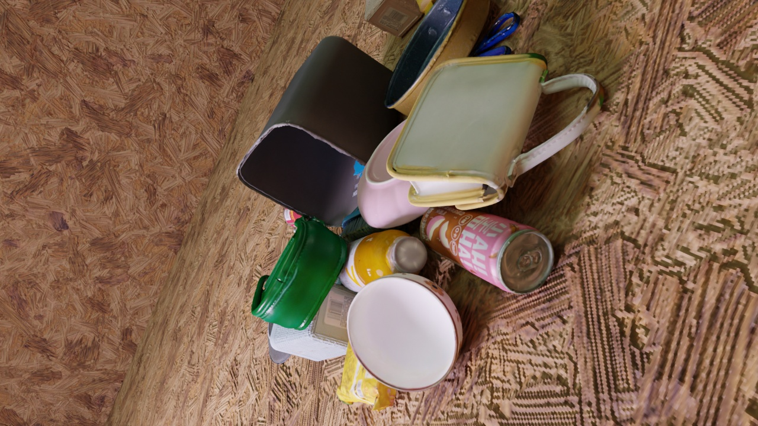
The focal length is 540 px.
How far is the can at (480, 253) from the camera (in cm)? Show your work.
Endpoints: (425, 213), (549, 274)
True size ~ 12.8 cm
Size in the image = sqrt((549 - 425)**2 + (274 - 213)**2) = 138 px
Depth = focal length * true size / size in the image = 540 * 12.8 / 138 = 50.1 cm
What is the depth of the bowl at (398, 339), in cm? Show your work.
Endpoints: (404, 273), (404, 391)
True size ~ 11.6 cm
Size in the image = 391 - 273 = 118 px
Depth = focal length * true size / size in the image = 540 * 11.6 / 118 = 53.1 cm
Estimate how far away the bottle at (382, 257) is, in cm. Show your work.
Endpoints: (338, 277), (426, 249)
True size ~ 10.7 cm
Size in the image = sqrt((426 - 338)**2 + (277 - 249)**2) = 92 px
Depth = focal length * true size / size in the image = 540 * 10.7 / 92 = 62.8 cm
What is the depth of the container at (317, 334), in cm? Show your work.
Endpoints: (267, 327), (346, 327)
True size ~ 10.6 cm
Size in the image = 346 - 267 = 79 px
Depth = focal length * true size / size in the image = 540 * 10.6 / 79 = 72.5 cm
